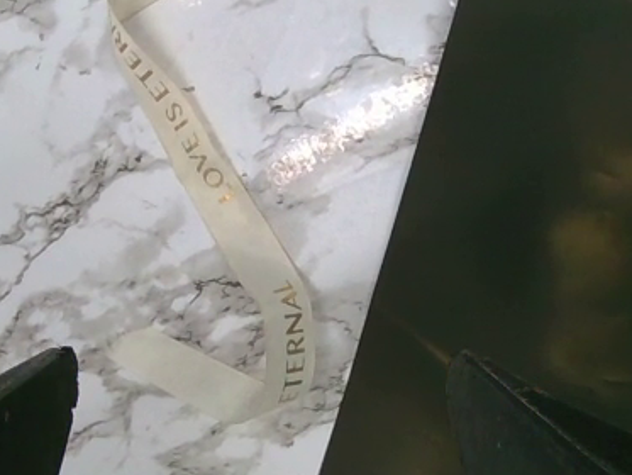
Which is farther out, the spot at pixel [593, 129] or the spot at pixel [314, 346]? the spot at pixel [314, 346]
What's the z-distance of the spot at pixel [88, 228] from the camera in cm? approx. 32.4 cm
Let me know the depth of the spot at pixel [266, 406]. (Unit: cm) approx. 31.3 cm
